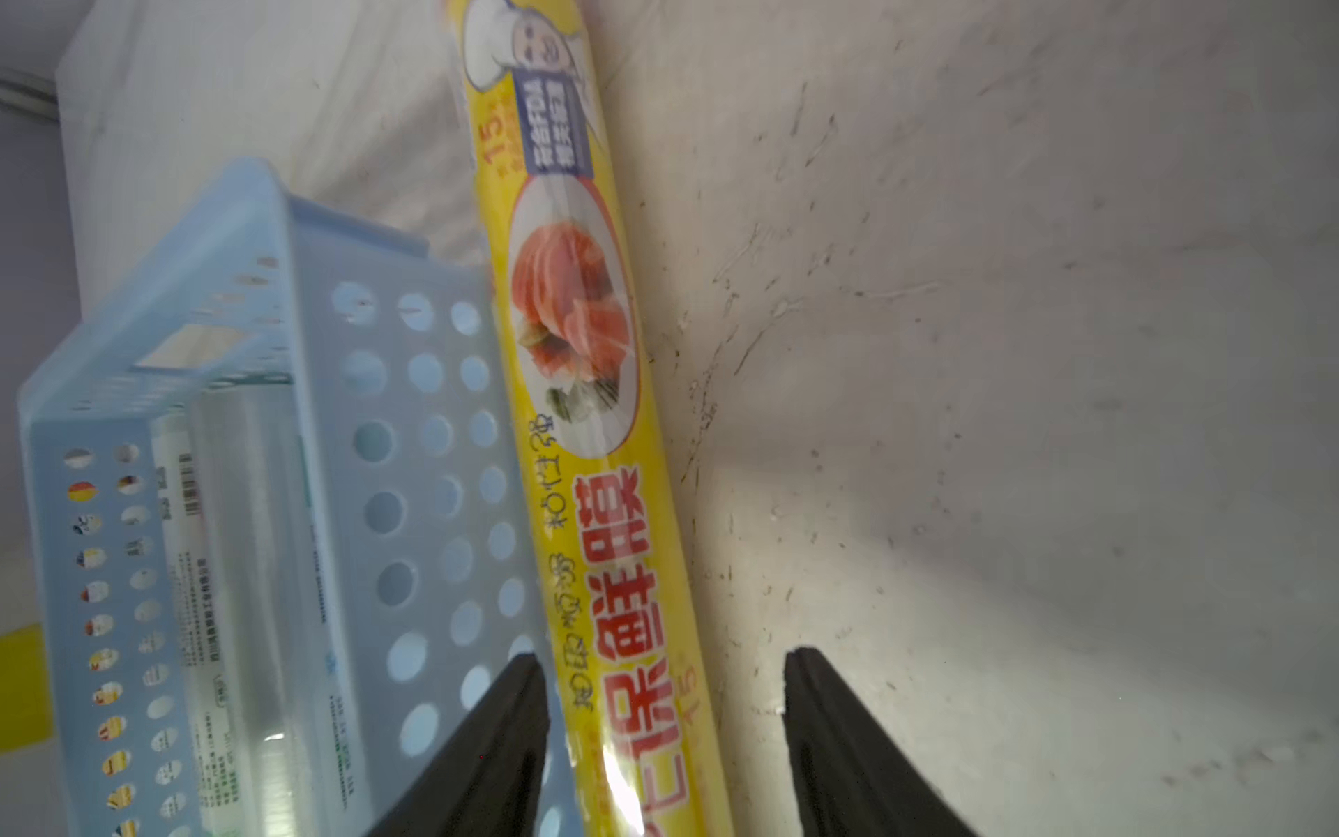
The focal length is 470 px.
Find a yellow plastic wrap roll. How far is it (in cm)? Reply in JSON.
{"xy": [579, 381], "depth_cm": 11.6}
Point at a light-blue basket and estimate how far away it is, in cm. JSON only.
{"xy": [309, 294], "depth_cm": 9.4}
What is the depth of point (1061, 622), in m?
0.103
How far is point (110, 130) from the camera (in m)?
0.387
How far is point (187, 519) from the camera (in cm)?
22.0
